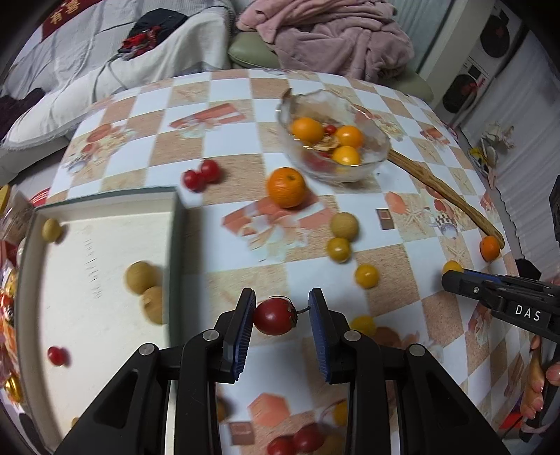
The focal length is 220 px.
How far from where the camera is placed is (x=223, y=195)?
0.650 feet

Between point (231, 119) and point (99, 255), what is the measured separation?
0.225 m

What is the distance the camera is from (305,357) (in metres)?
0.150

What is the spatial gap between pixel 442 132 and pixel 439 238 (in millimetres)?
322

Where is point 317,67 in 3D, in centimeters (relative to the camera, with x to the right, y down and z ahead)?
(12.7, -60.8, 57.9)

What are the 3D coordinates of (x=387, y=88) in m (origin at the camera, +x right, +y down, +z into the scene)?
(0.241, -0.345, 0.363)

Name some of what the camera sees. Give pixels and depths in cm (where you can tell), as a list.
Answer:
- glass bowl [370, 164]
- table [223, 105]: 25.9 cm
- white tray [87, 265]
- tan fruit [345, 225]: 17.8 cm
- red tomato [273, 315]: 10.4 cm

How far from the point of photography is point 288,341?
6.05 inches

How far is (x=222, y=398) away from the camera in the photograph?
12.7 cm

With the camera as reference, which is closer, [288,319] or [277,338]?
[288,319]

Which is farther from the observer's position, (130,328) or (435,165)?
(435,165)

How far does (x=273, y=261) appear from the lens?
17.9 cm

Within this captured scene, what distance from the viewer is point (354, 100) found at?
31.4 centimetres

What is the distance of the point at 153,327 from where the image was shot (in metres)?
0.138

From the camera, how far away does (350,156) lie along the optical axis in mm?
198

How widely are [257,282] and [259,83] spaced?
12.35 inches

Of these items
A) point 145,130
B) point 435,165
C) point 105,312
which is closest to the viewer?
point 105,312

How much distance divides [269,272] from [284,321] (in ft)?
0.238
